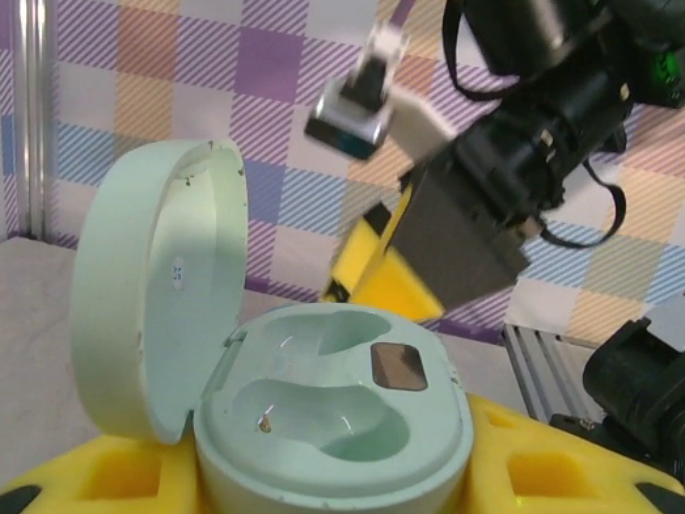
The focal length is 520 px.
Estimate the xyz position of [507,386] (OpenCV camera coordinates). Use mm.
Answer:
(190, 148, 602)

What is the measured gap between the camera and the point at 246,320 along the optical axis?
62.7 centimetres

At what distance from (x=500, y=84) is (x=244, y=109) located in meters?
0.346

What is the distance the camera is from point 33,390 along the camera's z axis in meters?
0.450

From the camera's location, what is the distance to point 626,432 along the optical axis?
403mm

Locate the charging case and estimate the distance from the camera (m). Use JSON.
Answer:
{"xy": [330, 425], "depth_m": 0.074}

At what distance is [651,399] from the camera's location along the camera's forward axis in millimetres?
376

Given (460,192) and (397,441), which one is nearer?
(397,441)

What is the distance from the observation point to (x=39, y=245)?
71.8 cm

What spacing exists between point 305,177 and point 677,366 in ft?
1.636

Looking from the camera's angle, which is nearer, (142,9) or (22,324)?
(22,324)

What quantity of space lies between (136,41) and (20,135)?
8.82 inches

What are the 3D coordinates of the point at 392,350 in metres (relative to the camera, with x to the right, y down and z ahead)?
(0.008, 0.016, 0.087)

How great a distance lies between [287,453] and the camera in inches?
2.40

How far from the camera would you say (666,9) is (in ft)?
0.848

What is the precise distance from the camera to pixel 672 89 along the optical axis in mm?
256

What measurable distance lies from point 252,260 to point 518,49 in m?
0.586

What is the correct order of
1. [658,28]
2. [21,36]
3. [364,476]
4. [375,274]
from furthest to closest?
[21,36]
[658,28]
[375,274]
[364,476]
